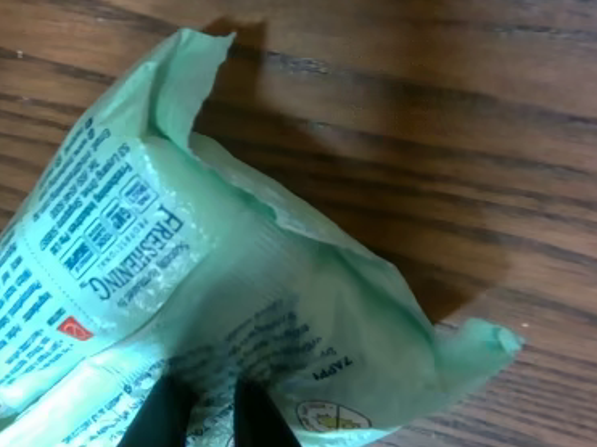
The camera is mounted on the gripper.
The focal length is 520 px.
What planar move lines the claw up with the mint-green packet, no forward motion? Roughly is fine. Left by 1 centimeter; up by 3 centimeters.
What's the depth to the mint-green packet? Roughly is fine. Approx. 8 centimeters.
